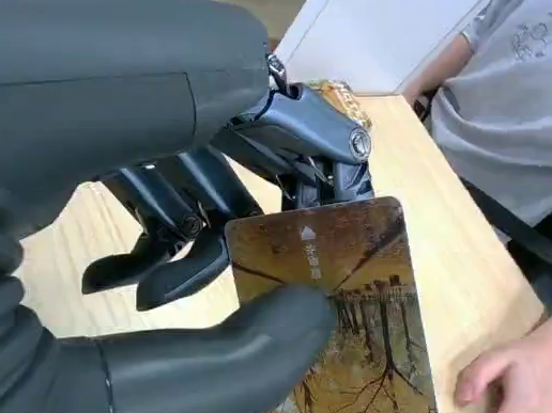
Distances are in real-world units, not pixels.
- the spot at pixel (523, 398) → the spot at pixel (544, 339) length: 6 centimetres
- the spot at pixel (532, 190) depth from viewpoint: 52 centimetres
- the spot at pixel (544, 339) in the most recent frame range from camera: 33 centimetres
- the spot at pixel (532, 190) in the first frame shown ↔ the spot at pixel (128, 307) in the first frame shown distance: 48 centimetres
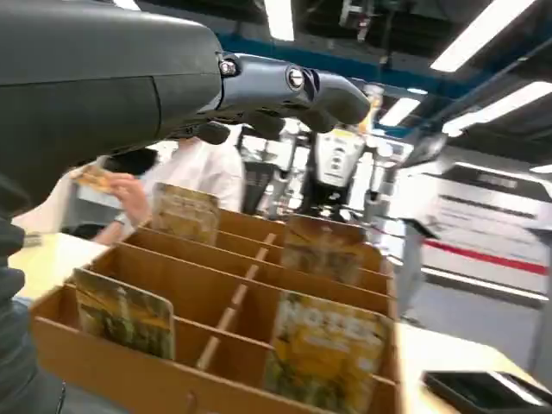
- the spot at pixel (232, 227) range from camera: 28 centimetres
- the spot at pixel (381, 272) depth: 25 centimetres
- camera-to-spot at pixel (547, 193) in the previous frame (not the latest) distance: 51 centimetres
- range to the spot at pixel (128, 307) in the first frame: 26 centimetres
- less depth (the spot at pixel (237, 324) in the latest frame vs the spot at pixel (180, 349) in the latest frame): The spot at pixel (180, 349) in the latest frame
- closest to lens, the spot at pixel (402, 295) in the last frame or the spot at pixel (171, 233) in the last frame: The spot at pixel (171, 233) in the last frame
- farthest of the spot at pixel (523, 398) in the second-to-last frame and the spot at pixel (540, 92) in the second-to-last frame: The spot at pixel (540, 92) in the second-to-last frame
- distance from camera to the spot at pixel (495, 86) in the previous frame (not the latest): 51 centimetres
